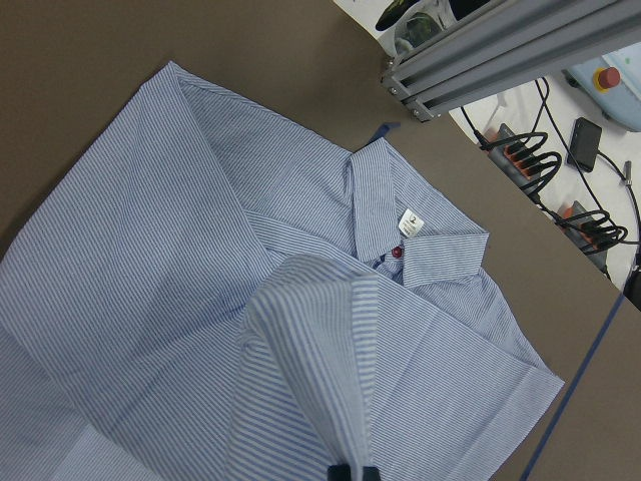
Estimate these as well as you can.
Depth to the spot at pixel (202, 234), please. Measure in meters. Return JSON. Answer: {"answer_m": 0.403}
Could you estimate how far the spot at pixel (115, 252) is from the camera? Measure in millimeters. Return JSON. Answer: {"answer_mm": 379}
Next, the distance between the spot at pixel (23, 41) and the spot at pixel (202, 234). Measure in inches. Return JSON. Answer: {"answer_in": 7.8}
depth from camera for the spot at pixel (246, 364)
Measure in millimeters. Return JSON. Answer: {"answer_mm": 187}
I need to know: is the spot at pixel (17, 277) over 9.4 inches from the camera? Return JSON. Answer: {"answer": true}
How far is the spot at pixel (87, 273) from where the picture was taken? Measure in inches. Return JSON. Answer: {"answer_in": 14.6}
